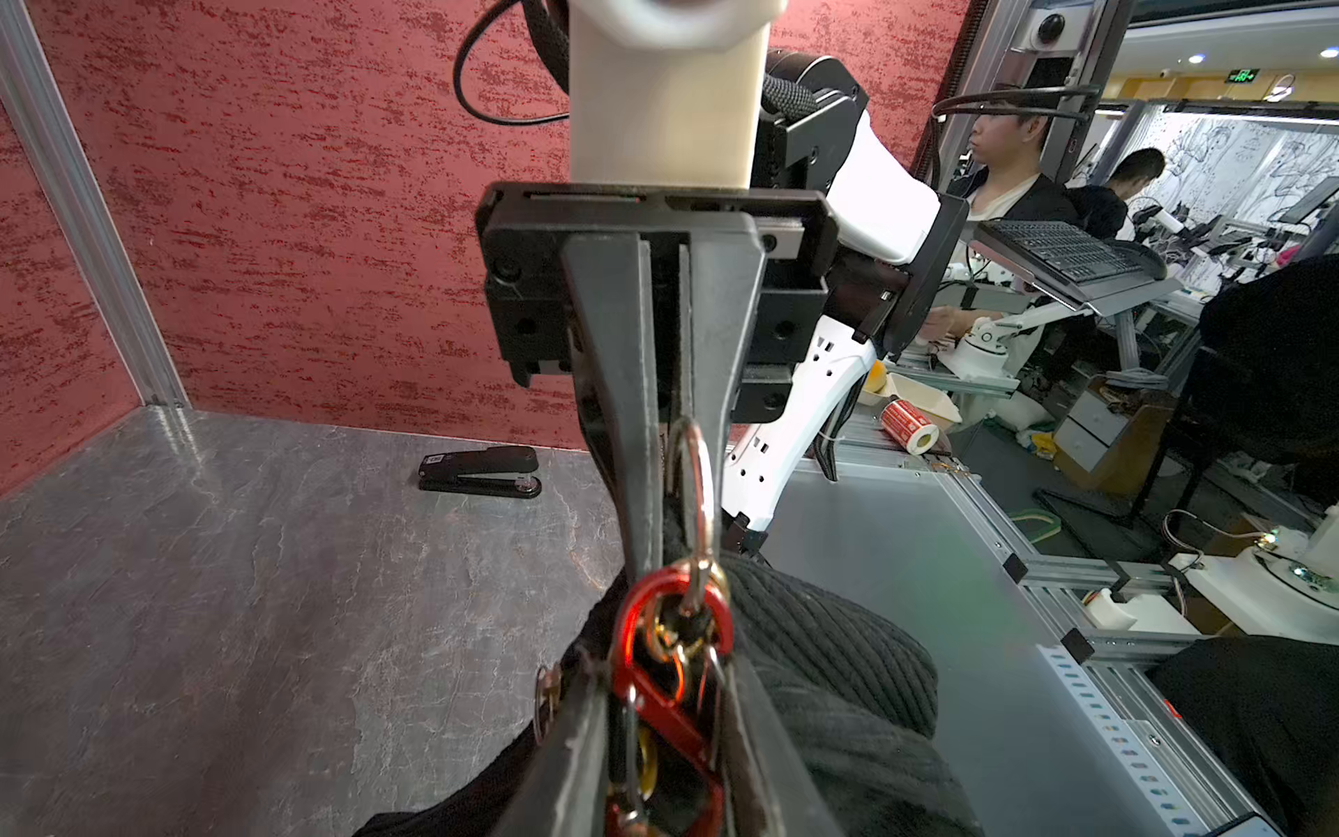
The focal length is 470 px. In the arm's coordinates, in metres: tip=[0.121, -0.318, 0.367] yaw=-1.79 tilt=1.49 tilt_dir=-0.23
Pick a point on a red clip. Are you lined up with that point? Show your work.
Red clip: at (664, 704)
Going straight down, the gripper lands at: (665, 681)
Error right in the image ≈ -0.002 m
Error up in the image ≈ -0.011 m
Image right, in the arm's axes = (cos(yaw), sin(yaw)) = (cos(-1.79), sin(-1.79)) = (-0.217, -0.976)
Image up, in the arm's axes = (-sin(yaw), cos(yaw)) = (0.976, -0.217)
Move = error right × image right + error up × image up = -0.002 × (-0.217, -0.976) + (-0.011) × (0.976, -0.217) = (-0.010, 0.004) m
Goal = tip + move = (0.121, -0.318) + (-0.010, 0.004) = (0.111, -0.314) m
Distance to move = √((-0.010)² + 0.004²) = 0.011 m
Lined up (within 0.02 m)? 0.011 < 0.02, so yes
